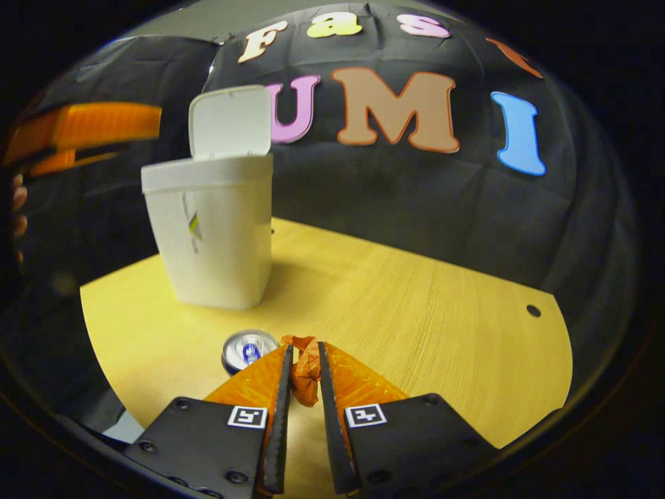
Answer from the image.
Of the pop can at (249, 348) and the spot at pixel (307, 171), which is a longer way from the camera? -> spot at pixel (307, 171)
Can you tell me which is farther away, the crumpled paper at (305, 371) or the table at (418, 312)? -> table
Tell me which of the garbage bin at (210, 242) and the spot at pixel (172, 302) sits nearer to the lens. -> garbage bin at (210, 242)
